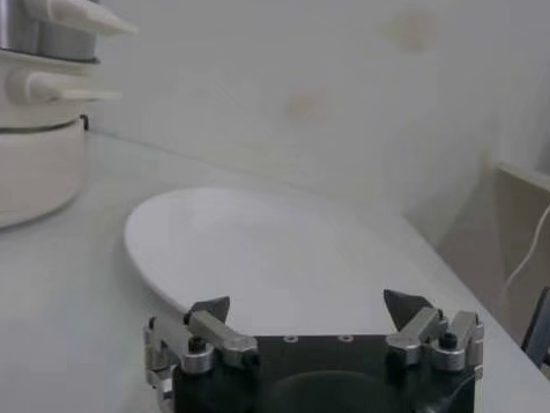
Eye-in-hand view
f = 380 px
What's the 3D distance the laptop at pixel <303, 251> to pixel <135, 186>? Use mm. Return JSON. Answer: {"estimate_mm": null}
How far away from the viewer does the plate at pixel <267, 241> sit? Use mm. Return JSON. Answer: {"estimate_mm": 453}
